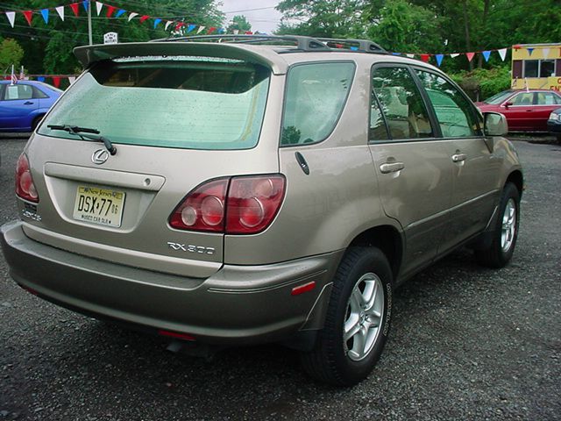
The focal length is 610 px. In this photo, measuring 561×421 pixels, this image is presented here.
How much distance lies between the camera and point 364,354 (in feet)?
10.3

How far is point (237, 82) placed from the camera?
2715 millimetres

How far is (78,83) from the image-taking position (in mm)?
3252

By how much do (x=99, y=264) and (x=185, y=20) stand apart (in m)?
56.1

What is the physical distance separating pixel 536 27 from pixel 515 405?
39584 millimetres

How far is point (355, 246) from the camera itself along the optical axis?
119 inches

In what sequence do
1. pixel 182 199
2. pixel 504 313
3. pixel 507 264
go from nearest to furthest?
pixel 182 199, pixel 504 313, pixel 507 264

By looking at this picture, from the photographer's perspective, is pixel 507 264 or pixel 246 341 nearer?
pixel 246 341

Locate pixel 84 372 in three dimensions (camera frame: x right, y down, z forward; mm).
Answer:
(-1031, 851, 3203)

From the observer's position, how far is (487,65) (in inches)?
1864

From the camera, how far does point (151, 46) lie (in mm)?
2973

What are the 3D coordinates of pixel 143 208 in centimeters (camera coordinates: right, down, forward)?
(-58, -1, 257)

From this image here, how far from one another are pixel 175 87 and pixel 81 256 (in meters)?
0.88

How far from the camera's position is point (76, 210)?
2783 millimetres

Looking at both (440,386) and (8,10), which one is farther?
(8,10)

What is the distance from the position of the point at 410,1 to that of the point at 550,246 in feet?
155

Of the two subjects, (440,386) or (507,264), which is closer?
(440,386)

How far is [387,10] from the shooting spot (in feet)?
85.5

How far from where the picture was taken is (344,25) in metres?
54.7

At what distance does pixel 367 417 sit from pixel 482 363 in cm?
89

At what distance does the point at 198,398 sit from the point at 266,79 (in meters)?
1.56

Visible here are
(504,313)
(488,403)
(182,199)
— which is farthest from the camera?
(504,313)

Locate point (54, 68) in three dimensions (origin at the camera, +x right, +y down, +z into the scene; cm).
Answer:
(-1849, -1160, 4988)
